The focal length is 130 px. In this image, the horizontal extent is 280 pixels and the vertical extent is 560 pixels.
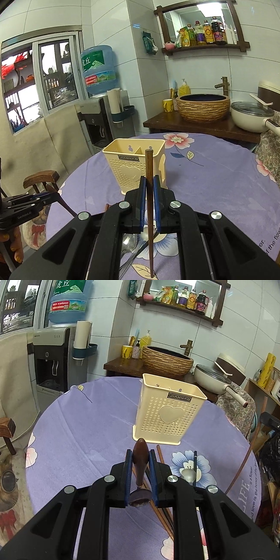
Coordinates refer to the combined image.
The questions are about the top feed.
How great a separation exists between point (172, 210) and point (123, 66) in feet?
3.530

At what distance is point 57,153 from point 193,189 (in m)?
1.062

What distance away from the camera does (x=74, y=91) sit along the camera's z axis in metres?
1.075

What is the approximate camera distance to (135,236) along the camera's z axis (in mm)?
234

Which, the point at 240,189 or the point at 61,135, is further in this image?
the point at 61,135

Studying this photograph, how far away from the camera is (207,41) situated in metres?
0.707

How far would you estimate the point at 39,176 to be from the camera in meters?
0.524

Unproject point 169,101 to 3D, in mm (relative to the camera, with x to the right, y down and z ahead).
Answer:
(253, -329, 1088)

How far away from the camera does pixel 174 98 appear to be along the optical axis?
1083 mm

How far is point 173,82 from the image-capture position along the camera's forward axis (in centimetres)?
114.2

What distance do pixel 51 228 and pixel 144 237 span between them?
0.949 ft

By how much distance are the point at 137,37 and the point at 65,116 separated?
85.6cm

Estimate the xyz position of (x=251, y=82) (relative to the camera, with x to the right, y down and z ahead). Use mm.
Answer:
(853, -471, 681)

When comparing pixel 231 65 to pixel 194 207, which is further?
pixel 231 65

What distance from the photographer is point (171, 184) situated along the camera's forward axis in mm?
373

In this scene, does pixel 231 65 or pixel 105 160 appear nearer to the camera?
pixel 105 160

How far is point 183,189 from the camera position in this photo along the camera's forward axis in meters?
0.342
